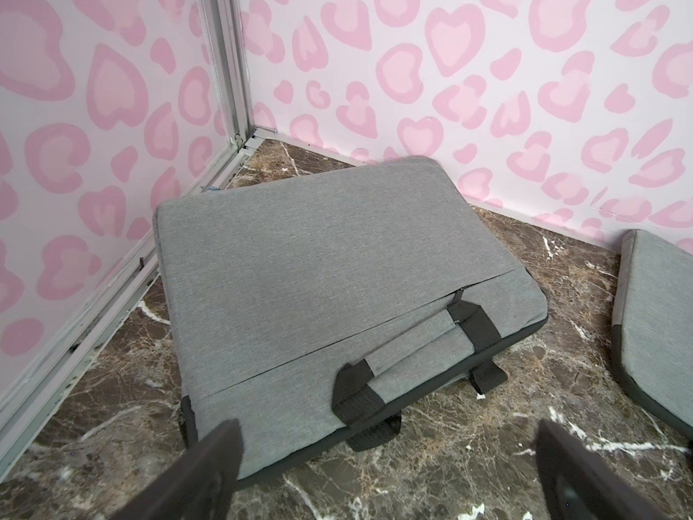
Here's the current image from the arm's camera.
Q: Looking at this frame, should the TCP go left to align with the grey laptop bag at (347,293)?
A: Yes
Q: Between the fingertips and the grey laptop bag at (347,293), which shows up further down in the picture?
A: In the picture, the fingertips appear further down.
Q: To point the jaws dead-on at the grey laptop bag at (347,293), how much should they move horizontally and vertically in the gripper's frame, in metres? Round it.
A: Move 0.04 m to the left and 0.08 m down.
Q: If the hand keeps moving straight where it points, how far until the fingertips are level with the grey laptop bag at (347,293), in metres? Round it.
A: 0.21 m from the fingertips.
